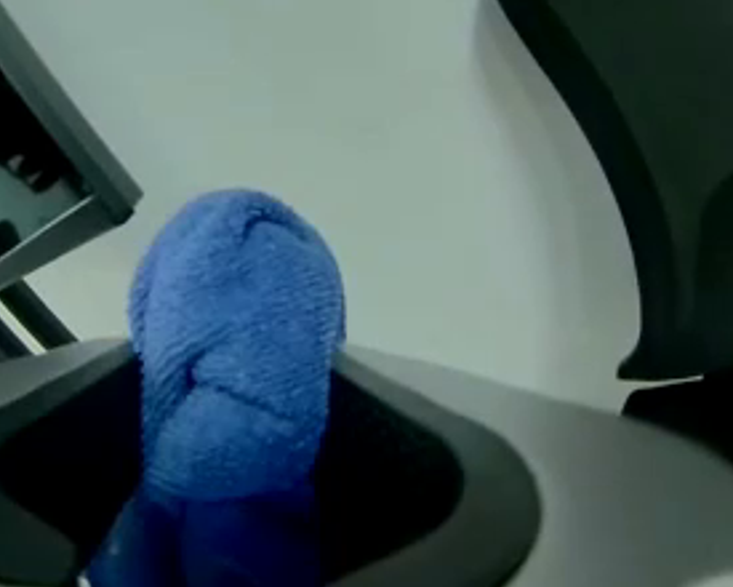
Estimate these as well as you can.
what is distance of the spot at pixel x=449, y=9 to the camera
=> 0.364 m
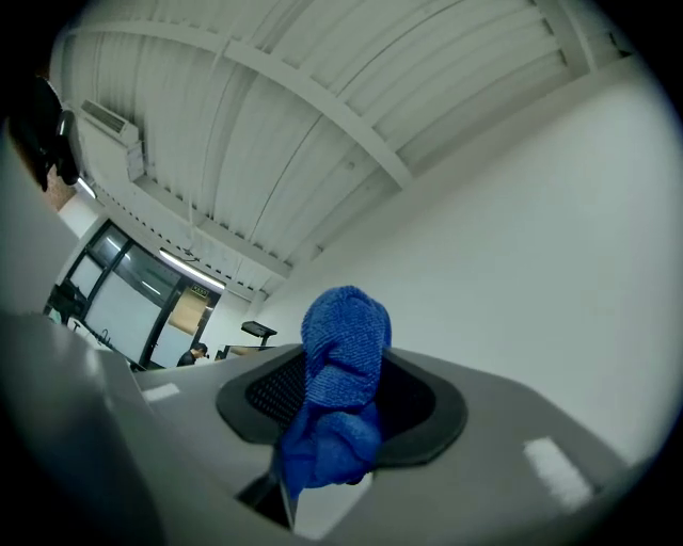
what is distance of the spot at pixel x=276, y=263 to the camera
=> 2.027 m
